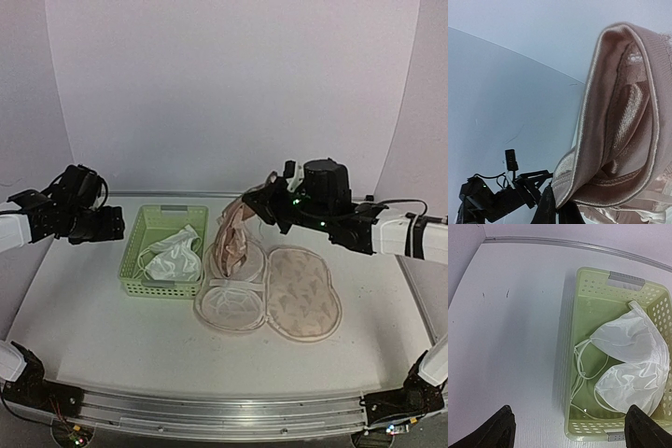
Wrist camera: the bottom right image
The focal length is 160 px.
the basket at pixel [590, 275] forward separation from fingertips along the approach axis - 25.2 centimeters.
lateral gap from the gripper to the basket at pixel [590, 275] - 3.6 centimeters right.
